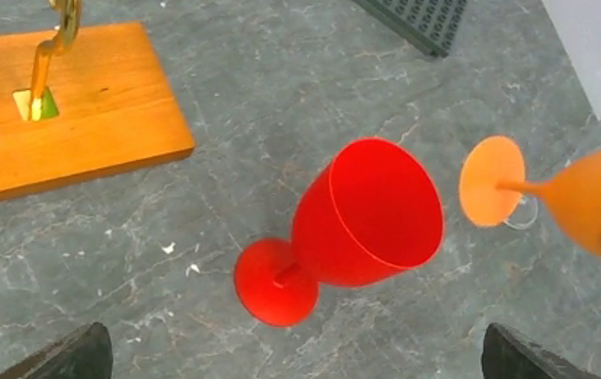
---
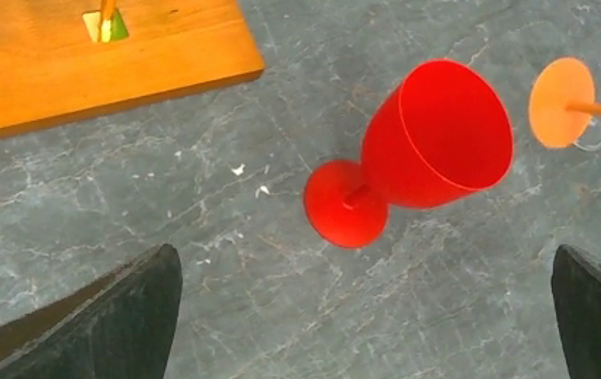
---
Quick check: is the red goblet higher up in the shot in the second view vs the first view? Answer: Yes.
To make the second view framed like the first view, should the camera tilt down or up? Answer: Up.
